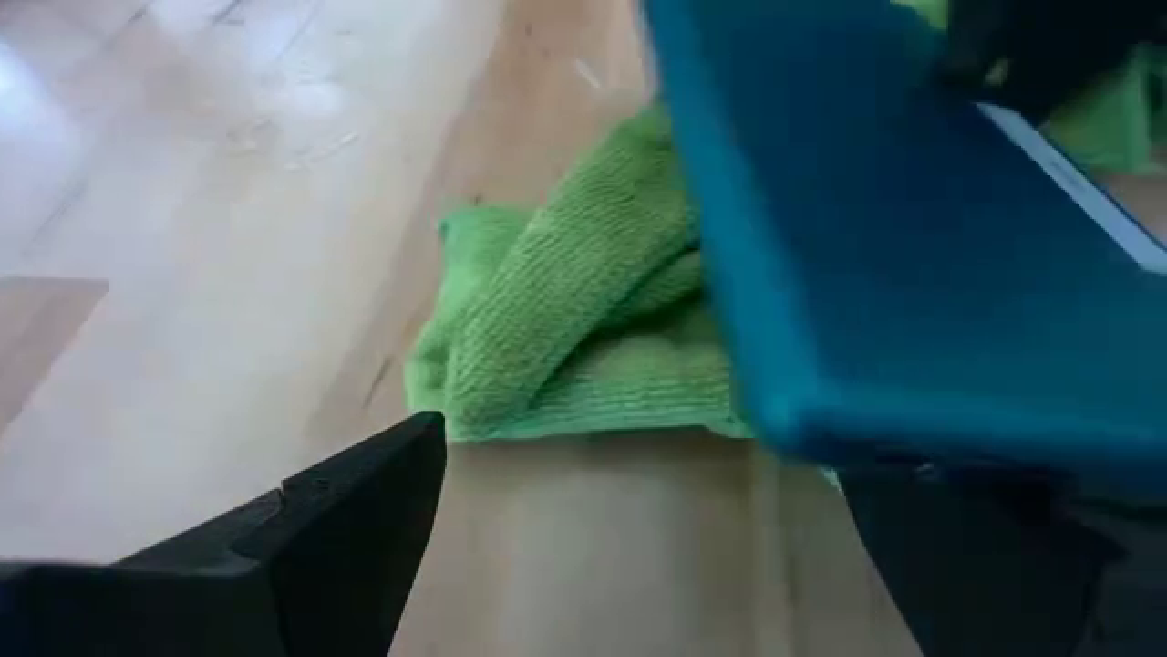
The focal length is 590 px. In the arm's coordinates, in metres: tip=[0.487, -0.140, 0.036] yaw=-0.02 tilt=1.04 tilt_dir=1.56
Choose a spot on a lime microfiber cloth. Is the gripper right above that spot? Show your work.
Lime microfiber cloth: at (569, 347)
Where the gripper would land: (638, 493)
Offset right in the picture ≈ -0.014 m
Offset up in the picture ≈ 0.025 m
Picture right, in the arm's axes = (cos(yaw), sin(yaw)) = (cos(-0.02), sin(-0.02)) = (1.000, -0.020)
Picture up, in the arm's axes = (-sin(yaw), cos(yaw)) = (0.020, 1.000)
Move = offset right × picture right + offset up × picture up = -0.014 × (1.000, -0.020) + 0.025 × (0.020, 1.000) = (-0.013, 0.025) m
Target = tip + move = (0.487, -0.140) + (-0.013, 0.025) = (0.474, -0.115) m
Length of the move = √((-0.013)² + 0.025²) = 0.028 m
Lined up (within 0.02 m)? 0.028 ≥ 0.02, so no
